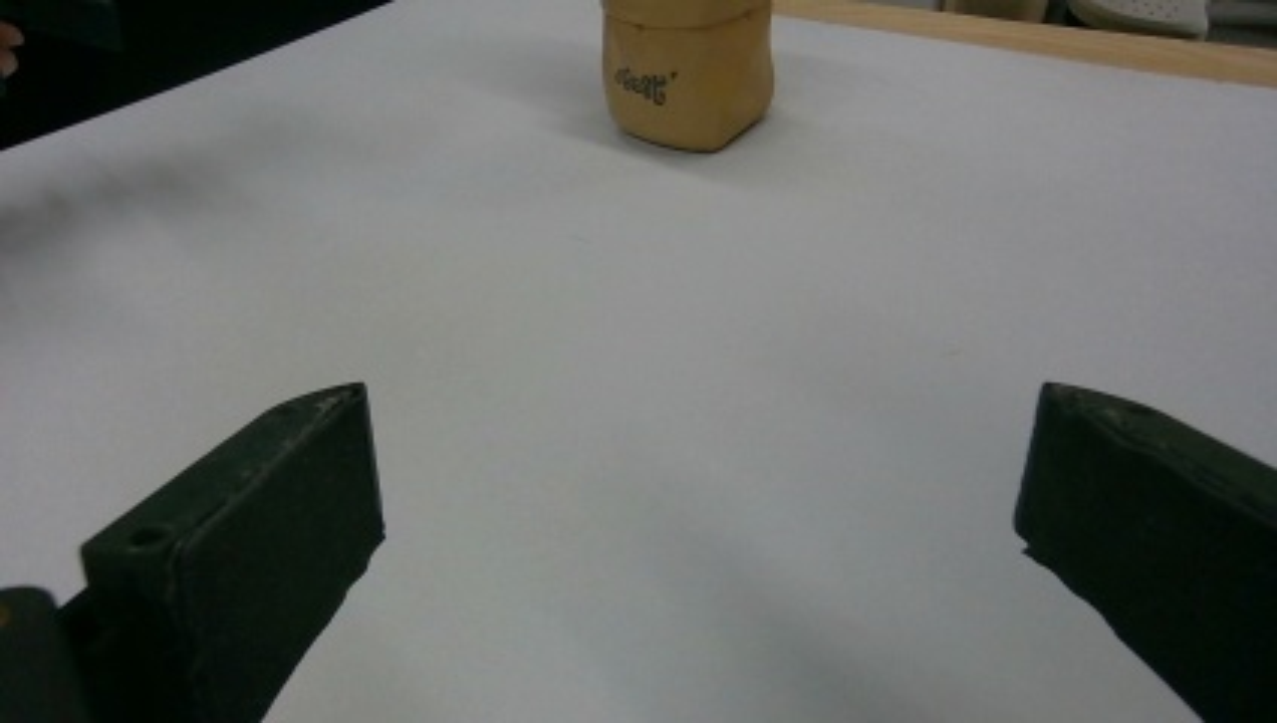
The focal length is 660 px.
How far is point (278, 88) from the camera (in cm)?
47.9
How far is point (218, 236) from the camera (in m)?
0.330
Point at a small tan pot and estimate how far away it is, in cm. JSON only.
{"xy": [688, 82], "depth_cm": 29.1}
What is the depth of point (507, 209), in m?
0.306
